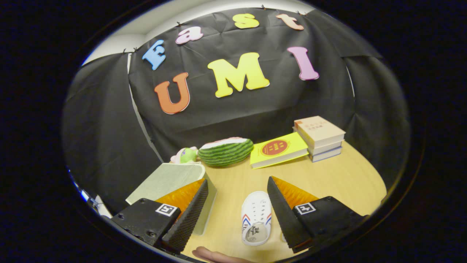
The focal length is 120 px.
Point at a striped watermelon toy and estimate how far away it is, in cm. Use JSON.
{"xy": [226, 151], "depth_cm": 57.4}
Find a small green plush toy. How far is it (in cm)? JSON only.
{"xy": [185, 155], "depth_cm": 64.1}
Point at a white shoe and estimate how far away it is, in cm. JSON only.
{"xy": [256, 218], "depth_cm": 22.6}
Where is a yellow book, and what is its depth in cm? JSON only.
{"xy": [278, 149], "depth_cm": 55.3}
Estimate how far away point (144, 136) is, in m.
0.84
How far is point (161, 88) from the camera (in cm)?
78.2
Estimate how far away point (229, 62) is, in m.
0.69
